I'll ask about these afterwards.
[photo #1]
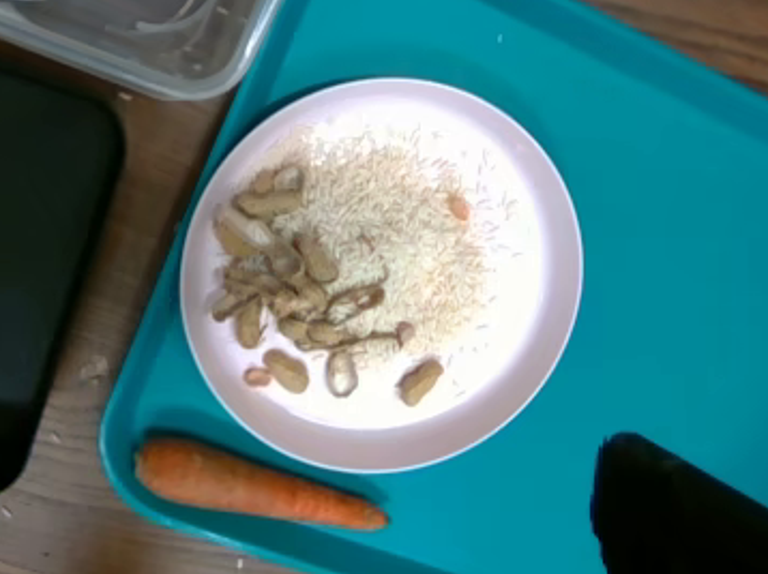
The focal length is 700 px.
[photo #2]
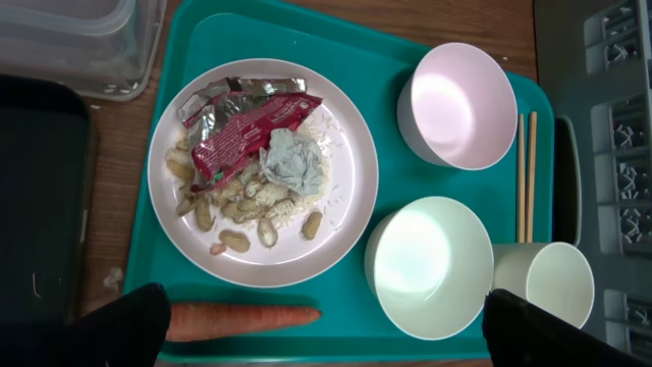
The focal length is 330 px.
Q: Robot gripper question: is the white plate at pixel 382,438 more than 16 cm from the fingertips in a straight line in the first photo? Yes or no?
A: Yes
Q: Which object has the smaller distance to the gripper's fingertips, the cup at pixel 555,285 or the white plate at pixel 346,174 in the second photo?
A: The white plate
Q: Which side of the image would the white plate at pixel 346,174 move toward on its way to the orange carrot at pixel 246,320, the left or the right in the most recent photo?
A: Left
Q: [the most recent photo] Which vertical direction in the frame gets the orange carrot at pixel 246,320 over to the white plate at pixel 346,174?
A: Up
